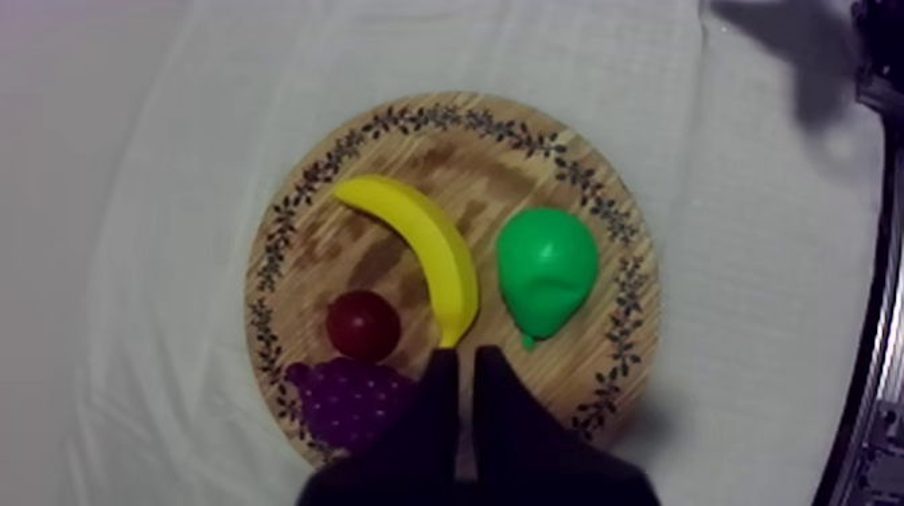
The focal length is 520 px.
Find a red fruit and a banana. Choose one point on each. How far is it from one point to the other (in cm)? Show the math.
Red fruit: pixel (365, 324), depth ≈ 35.7 cm
Banana: pixel (424, 242), depth ≈ 35.8 cm
Difference across the image ≈ 7.0 cm
Depth difference = 35.8 - 35.7 = 0.1 cm
Total distance = sqrt(difference across the image^2 + depth difference^2) = sqrt(7.0^2 + 0.1^2) = 7.0 cm
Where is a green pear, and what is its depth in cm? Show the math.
Location: (545, 269)
Edges: (520, 212), (571, 317)
Span in pixels = sqrt((571 - 520)^2 + (317 - 212)^2) = 117 px
Physical span ≈ 7.5 cm
Depth = focal length * physical span / span in pixels = 520 * 7.5 / 117 = 33.3 cm
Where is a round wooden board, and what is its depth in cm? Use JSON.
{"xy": [444, 147], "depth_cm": 39.9}
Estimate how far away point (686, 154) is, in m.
0.356
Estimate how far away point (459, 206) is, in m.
0.395
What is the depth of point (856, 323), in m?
0.304
